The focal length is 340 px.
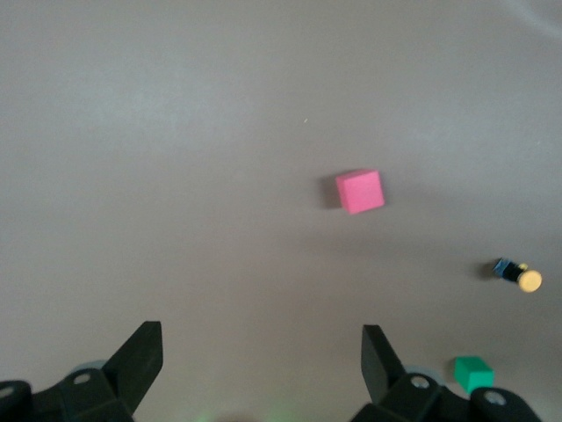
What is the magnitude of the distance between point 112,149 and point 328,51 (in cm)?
40.9

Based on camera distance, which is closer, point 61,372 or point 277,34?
point 277,34

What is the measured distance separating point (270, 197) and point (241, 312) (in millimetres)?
234

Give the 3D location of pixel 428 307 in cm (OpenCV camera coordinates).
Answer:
(29.0, 18.6, 68.0)

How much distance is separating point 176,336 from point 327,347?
0.302 m

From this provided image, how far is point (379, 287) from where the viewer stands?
0.667 m

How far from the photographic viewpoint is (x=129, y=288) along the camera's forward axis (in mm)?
643

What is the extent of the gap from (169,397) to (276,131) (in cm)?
57.6

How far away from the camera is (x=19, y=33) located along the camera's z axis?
0.547m

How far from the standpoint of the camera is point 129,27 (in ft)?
1.813

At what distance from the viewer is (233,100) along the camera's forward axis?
22.98 inches

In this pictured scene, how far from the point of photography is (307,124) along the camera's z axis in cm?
59.7

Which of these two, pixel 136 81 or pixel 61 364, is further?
pixel 61 364

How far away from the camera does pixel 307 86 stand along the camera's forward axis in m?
0.585

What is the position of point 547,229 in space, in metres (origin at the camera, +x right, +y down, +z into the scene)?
(0.515, 0.030, 0.659)

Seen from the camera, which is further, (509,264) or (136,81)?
(509,264)

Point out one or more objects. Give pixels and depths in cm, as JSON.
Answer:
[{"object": "button", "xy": [530, 281], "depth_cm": 59.2}]

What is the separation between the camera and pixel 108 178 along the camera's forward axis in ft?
1.967
